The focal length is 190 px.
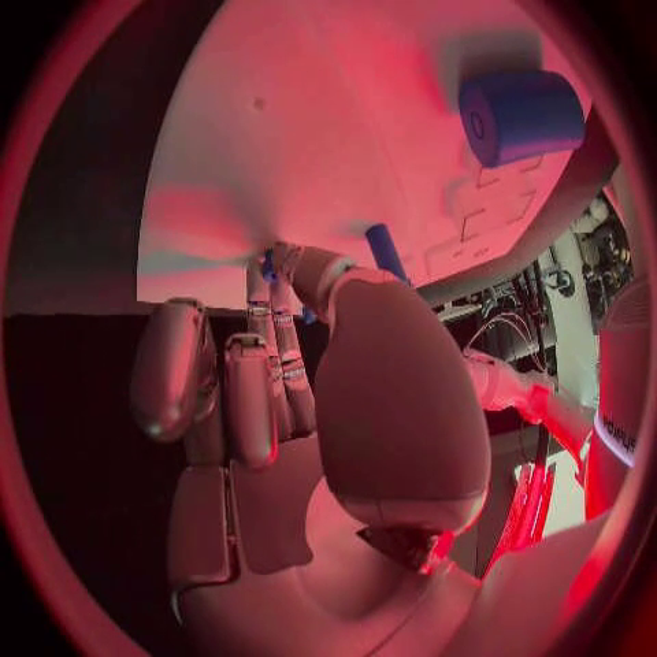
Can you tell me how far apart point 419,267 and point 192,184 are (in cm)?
25.0

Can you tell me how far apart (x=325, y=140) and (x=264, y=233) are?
0.199 ft

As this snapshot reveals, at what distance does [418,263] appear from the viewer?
0.693 feet

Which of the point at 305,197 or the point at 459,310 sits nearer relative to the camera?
the point at 305,197

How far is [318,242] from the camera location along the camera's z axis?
0.133 m

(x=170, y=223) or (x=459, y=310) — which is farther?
(x=459, y=310)

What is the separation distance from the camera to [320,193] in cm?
9.1

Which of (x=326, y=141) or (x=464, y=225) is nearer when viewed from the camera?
(x=326, y=141)

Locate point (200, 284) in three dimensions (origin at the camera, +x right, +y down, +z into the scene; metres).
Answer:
(-0.111, -0.031, 0.144)

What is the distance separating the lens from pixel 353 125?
61 mm

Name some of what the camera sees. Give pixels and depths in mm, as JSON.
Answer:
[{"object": "slim blue pin", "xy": [386, 252], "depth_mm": 108}]

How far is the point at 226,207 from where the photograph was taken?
0.080m

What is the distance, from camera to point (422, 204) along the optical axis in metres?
0.114

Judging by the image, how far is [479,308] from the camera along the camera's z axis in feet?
3.992

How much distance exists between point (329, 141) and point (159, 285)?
0.161 metres

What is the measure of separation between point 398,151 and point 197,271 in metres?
0.152

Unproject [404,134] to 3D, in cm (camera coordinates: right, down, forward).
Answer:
(3.9, -7.4, 6.6)

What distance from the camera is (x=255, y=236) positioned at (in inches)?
4.27
